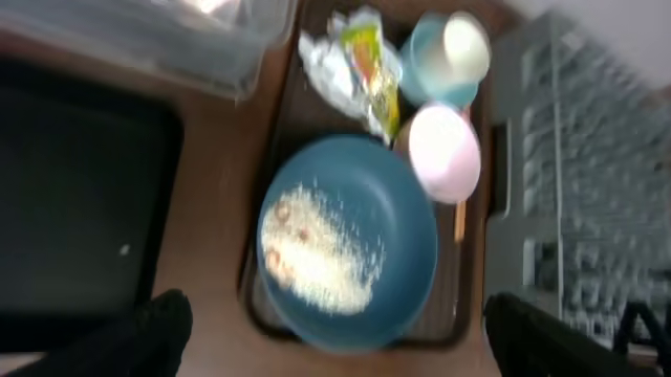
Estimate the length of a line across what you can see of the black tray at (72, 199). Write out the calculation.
True size ≈ 19.3 cm
Edges: (91, 84), (91, 328)
Apparent size = 328 − 84 = 244 px
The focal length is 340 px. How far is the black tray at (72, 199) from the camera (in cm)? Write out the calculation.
Depth = focal length × true size ÷ apparent size = 340 × 19.3 ÷ 244 = 26.9 cm
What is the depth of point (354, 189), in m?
0.387
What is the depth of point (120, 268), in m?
0.267
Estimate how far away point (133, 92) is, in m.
0.291
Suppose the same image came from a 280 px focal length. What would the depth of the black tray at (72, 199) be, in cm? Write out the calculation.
Depth = focal length × true size ÷ apparent size = 280 × 19.3 ÷ 244 = 22.1 cm
